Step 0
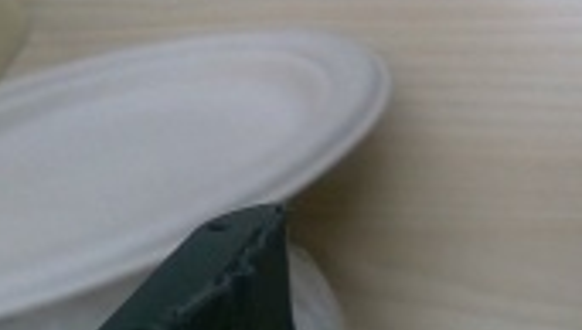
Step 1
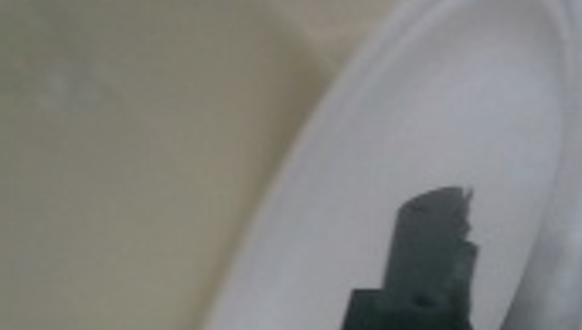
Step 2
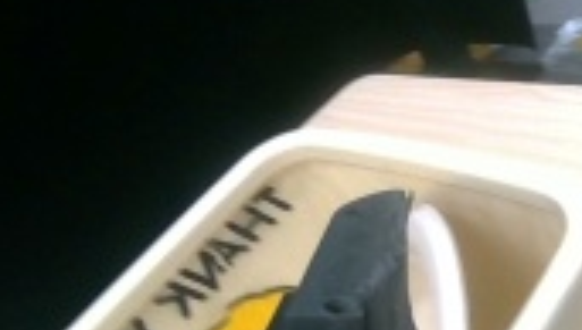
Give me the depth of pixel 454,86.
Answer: The camera is 22.9in from pixel 454,86.
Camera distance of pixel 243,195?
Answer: Depth: 11.8in.
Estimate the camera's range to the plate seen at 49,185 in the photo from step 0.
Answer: About 9.7in.
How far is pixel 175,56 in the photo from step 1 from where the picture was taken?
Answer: Depth: 8.7in.
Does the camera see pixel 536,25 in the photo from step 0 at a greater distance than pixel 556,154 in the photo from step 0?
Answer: yes
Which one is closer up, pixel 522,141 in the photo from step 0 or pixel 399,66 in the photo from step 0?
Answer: Pixel 522,141 in the photo from step 0.
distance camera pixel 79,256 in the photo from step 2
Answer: It's about 53.2in away.
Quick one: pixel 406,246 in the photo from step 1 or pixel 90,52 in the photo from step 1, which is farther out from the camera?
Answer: Pixel 90,52 in the photo from step 1.
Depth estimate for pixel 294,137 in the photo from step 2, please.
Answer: It's 11.8in away.
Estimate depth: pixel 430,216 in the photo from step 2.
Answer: That's 9.5in.
